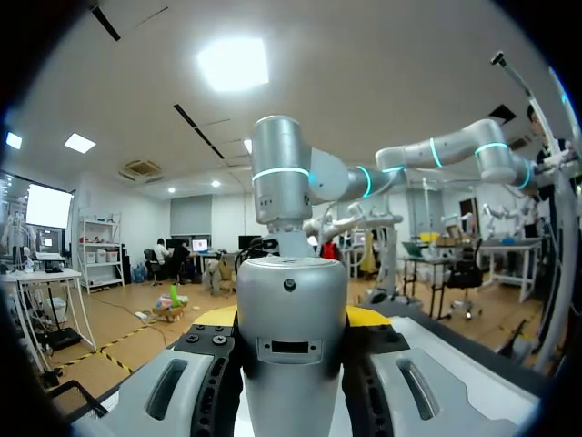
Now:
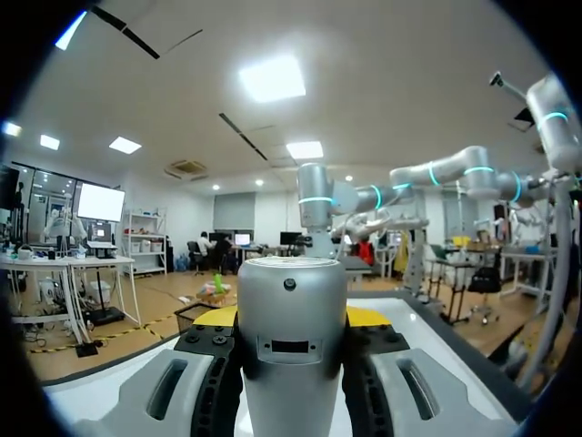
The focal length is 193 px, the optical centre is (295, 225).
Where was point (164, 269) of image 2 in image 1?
[121, 280]
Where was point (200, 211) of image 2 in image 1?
[156, 216]
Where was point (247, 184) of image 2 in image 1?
[204, 186]
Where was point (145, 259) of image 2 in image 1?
[102, 271]
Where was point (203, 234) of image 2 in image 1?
[159, 241]
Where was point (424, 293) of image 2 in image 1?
[399, 293]
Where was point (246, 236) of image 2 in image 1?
[204, 241]
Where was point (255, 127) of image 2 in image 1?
[212, 120]
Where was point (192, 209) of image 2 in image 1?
[147, 214]
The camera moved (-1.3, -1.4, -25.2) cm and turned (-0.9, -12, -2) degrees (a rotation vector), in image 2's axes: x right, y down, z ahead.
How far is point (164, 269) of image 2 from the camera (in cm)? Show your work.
Match in image 1: (121, 280)
Lens distortion: too large to triangulate
Estimated depth ≈ 397.2 cm
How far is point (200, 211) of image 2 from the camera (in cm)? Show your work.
Match in image 1: (156, 216)
Lens distortion: too large to triangulate
Estimated depth ≈ 540.8 cm
